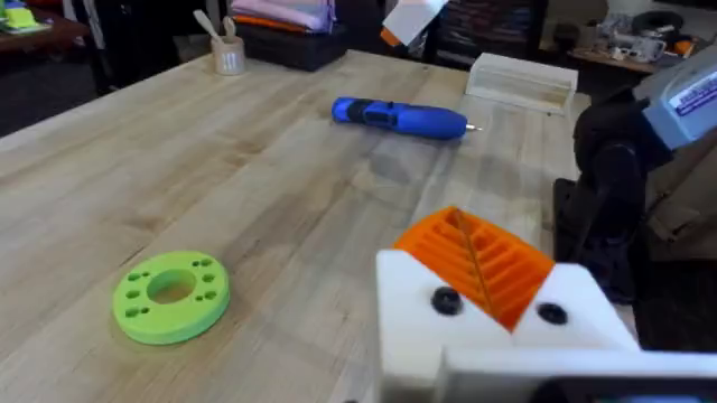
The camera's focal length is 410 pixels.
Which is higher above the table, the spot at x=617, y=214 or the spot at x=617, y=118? the spot at x=617, y=118
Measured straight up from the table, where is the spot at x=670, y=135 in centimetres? 14.3 cm
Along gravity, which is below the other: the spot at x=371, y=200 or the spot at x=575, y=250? the spot at x=371, y=200
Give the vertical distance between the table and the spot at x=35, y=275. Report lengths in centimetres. 0.0 cm
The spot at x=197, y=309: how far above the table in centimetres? 2.0 cm
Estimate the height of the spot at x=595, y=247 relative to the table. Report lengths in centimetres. 2.1 cm
